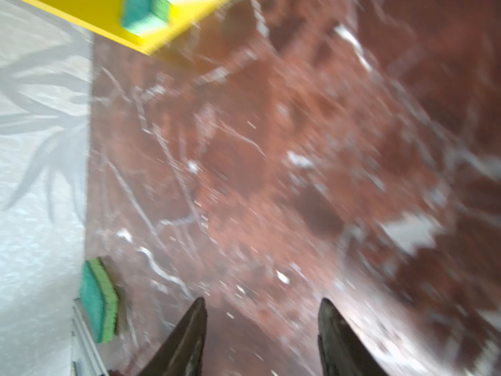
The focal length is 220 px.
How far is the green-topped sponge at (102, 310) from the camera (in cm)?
34.5
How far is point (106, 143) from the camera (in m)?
0.370
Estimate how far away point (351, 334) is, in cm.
7.2
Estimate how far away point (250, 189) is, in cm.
16.2
